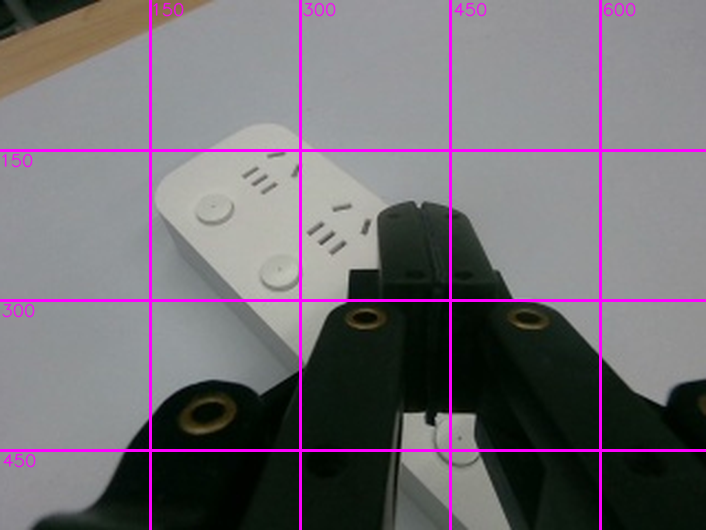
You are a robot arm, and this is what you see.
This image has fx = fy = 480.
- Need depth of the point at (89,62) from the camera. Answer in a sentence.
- It's roughly 30.9 cm from the lens.
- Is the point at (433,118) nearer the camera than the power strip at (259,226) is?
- no
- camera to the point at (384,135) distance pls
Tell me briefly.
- Roughly 26.1 cm.
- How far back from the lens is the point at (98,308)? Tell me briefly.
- Depth: 21.1 cm.
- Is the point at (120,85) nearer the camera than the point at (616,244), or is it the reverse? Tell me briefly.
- The point at (616,244), by the look of it.
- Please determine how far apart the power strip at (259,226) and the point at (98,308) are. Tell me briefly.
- About 8.2 cm, straight-line.
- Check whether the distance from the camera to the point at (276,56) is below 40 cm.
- yes
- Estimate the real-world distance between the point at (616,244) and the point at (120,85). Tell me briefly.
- 29.1 cm
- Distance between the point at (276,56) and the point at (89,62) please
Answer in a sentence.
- They're about 11.7 cm apart.
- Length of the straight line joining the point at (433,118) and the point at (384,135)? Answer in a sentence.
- It's about 3.1 cm.
